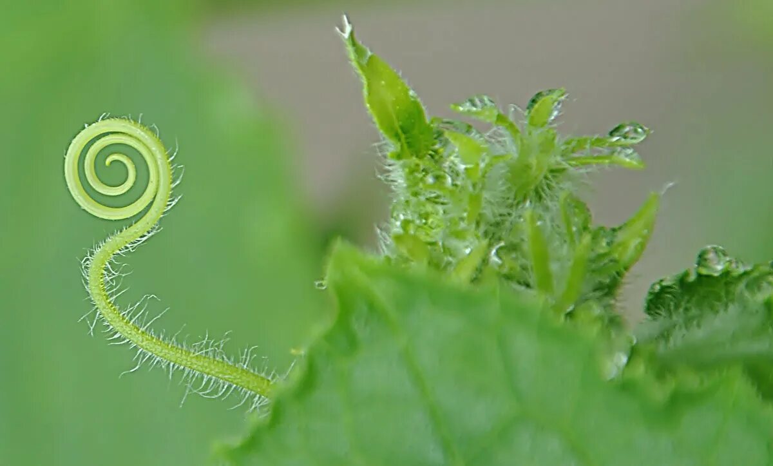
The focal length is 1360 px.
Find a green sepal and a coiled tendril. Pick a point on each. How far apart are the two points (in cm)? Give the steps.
Green sepal: pixel (538, 254), depth ≈ 10.0 cm
Coiled tendril: pixel (129, 239), depth ≈ 10.5 cm
Offset across the image ≈ 3.1 cm
Depth offset = 10.5 − 10.0 = 0.5 cm
Total distance = √(offset across the image² + depth offset²) = √(3.1² + 0.5²) = 3.1 cm
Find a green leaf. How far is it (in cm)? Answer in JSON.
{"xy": [390, 101], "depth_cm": 10.4}
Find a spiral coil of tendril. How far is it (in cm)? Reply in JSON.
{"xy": [104, 141], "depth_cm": 10.4}
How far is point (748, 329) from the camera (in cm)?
10.5
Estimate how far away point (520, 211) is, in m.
0.104
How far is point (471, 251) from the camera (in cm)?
10.3
